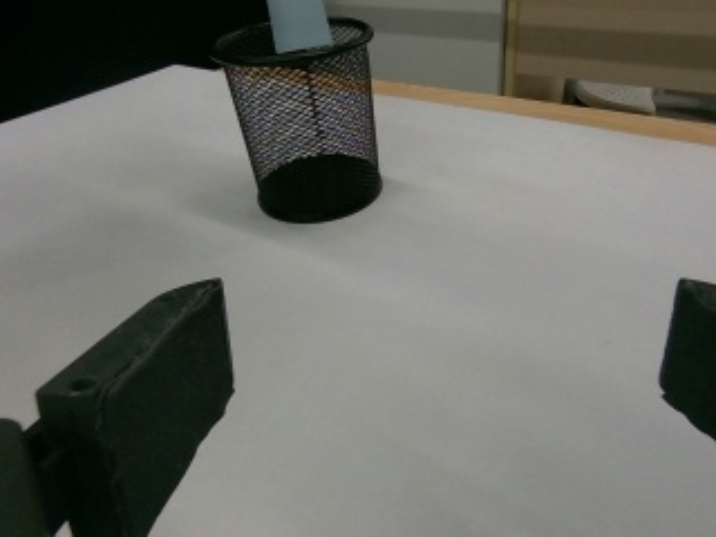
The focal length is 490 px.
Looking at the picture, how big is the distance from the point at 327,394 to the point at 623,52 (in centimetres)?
137.4

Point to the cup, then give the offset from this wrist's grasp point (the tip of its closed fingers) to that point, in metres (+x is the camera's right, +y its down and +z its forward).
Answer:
(309,124), offset (-0.044, -0.084, 0.154)

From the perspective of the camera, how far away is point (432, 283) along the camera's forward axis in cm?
24.1

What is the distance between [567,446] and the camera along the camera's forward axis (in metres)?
0.16

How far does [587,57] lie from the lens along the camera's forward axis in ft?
4.15

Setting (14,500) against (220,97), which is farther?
(220,97)

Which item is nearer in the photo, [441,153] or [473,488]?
[473,488]

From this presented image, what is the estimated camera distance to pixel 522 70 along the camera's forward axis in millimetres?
1394

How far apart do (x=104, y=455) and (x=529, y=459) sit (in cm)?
13.7

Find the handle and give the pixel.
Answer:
[298,21]

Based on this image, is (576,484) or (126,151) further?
(126,151)

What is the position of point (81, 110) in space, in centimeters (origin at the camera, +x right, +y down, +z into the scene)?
(-28.7, -16.5, 53.4)

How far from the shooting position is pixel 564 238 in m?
0.26

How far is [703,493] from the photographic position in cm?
14.3

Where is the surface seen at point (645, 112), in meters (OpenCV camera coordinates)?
(1.016, -0.551, 1.627)

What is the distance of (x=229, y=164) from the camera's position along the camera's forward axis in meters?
0.38

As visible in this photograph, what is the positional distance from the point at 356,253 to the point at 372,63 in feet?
5.09

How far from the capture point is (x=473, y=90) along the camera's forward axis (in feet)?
4.85

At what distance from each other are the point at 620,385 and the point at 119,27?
3.217ft
